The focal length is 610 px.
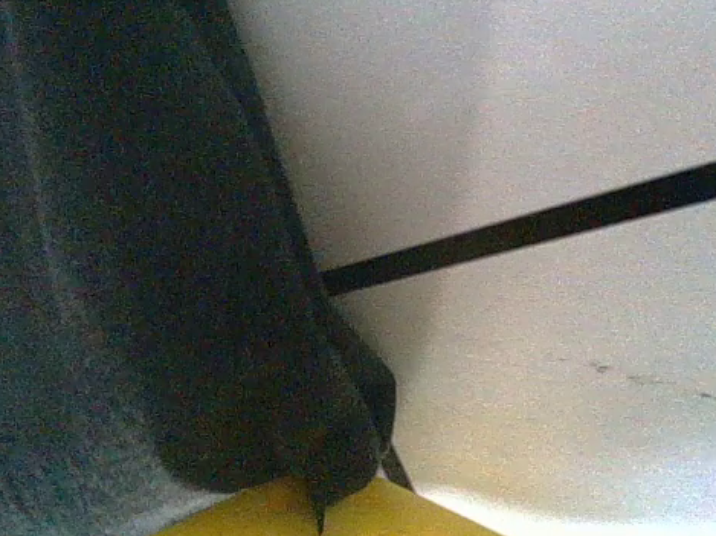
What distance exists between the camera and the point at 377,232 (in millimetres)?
81

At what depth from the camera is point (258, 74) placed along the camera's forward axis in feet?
0.25

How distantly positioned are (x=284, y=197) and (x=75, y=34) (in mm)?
32

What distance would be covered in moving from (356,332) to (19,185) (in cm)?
5.7

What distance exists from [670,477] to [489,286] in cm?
3.4

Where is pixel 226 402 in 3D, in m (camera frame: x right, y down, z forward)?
(-0.019, 0.020, 0.088)

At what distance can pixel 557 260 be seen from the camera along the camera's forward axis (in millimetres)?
73

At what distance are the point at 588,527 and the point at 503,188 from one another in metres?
0.05

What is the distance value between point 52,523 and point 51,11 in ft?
0.35

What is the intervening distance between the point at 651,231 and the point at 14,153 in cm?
8.8

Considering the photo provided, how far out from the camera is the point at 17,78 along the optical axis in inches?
2.94

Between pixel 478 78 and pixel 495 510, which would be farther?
pixel 495 510

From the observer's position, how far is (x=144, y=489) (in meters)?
0.10

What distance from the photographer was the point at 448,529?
71 millimetres

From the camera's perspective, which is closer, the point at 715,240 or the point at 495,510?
the point at 715,240

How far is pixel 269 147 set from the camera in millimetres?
78

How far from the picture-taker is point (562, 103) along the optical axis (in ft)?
0.22

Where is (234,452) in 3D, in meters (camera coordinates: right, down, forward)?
(-0.019, 0.028, 0.091)

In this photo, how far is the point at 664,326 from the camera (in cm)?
7.1

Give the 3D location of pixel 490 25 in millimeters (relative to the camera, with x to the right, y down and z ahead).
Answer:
(14, -25, 65)

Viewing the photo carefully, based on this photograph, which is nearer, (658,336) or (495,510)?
(658,336)
